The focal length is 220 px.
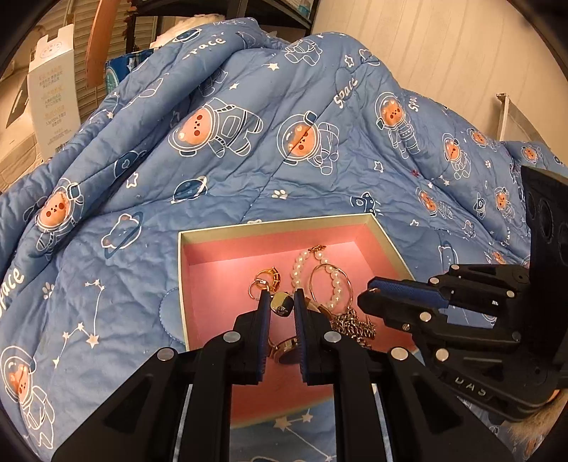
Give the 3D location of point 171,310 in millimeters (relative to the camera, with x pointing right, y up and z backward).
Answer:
(-99, -63, -168)

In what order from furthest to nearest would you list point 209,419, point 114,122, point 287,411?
point 114,122, point 287,411, point 209,419

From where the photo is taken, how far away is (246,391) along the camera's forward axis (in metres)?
0.14

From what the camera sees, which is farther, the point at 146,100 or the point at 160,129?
the point at 160,129

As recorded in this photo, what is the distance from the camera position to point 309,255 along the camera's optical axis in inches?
9.04

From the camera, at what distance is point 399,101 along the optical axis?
1.001 ft

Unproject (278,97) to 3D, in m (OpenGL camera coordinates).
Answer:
(-0.007, 0.181, -0.236)

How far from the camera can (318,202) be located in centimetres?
29.8

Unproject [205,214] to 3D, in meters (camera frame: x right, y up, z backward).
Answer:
(-0.092, 0.030, -0.244)

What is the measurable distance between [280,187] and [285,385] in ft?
0.78

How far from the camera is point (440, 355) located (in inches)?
2.83

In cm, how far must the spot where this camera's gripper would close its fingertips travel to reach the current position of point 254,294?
7.2

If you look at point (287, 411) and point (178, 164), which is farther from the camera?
point (178, 164)

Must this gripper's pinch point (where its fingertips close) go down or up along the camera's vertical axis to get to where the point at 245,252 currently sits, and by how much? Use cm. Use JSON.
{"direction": "up", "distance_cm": 2.2}

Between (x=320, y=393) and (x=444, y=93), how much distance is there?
1.42 meters

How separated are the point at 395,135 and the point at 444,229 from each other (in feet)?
0.68

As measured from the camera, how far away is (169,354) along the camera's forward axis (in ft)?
0.21

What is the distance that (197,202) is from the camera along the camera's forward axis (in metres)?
0.25

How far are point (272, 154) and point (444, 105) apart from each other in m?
1.24

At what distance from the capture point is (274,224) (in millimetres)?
194

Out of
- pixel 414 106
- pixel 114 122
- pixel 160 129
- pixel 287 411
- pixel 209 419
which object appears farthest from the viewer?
pixel 414 106

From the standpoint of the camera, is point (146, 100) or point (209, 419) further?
point (146, 100)

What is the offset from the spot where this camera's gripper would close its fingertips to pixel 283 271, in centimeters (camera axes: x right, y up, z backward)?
(0.0, 0.3, -8.6)

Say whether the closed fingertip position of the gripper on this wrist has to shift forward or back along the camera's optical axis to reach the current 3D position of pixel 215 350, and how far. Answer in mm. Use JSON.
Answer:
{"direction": "back", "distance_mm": 61}

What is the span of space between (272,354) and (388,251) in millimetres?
152

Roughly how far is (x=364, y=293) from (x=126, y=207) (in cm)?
27.5

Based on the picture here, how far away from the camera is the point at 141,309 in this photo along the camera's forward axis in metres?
0.16
